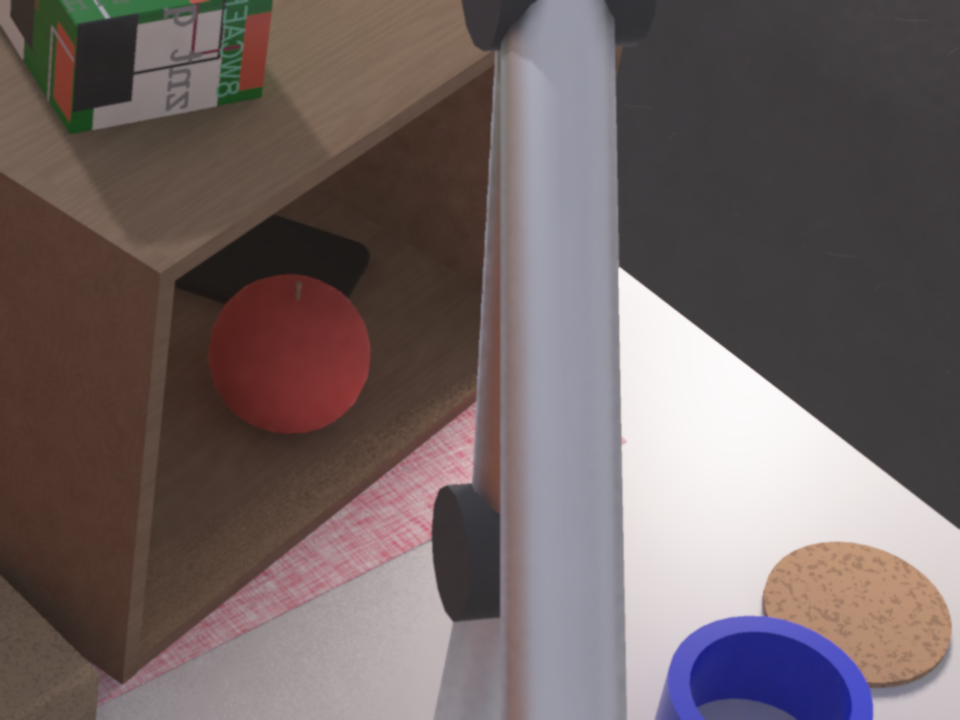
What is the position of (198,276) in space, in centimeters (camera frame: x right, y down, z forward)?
(-14.9, -4.4, 152.8)

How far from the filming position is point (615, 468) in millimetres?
992

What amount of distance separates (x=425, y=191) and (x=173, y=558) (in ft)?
0.919

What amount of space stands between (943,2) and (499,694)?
2.138 feet

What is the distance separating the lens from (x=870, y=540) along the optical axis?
147.9 cm

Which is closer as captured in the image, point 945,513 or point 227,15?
point 227,15

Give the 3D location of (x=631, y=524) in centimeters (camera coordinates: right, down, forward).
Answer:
(7.7, 8.3, 146.3)

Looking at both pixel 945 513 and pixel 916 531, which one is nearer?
pixel 916 531

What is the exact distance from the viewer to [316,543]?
1.420m

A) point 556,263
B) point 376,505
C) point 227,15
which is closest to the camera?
point 556,263

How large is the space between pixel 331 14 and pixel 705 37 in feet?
1.877

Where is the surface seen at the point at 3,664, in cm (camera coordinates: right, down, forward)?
(-21.3, 13.6, 128.8)

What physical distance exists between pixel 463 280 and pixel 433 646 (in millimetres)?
261

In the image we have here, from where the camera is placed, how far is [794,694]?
137.2 centimetres

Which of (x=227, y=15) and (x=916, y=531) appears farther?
(x=916, y=531)

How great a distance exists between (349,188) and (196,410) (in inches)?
7.54

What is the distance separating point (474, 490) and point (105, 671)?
10.32 inches

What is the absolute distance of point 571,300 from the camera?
100.7cm

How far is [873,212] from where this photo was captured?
179.9 cm

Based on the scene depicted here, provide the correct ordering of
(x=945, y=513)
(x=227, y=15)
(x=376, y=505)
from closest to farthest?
(x=227, y=15)
(x=376, y=505)
(x=945, y=513)

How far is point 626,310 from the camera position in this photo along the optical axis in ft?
5.207

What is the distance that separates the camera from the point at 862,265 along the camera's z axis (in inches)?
71.82

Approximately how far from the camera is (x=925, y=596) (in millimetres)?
1449
